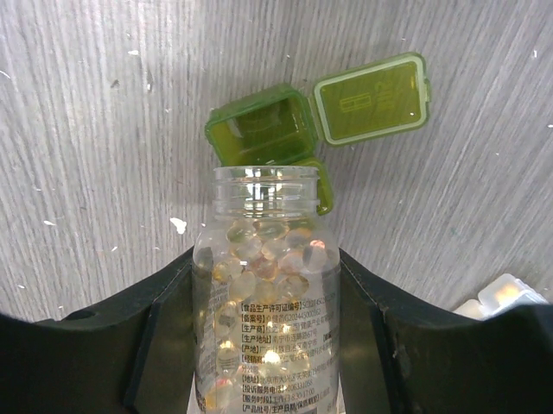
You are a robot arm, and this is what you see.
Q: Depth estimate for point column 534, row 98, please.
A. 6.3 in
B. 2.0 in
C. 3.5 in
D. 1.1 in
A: A
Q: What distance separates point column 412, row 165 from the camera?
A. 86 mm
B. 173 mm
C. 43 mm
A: B
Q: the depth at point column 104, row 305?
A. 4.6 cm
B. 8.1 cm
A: B
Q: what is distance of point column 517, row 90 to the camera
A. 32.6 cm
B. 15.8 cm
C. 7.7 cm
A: B
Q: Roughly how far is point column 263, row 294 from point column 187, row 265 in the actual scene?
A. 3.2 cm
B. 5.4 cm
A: A
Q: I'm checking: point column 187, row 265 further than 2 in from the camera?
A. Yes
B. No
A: A
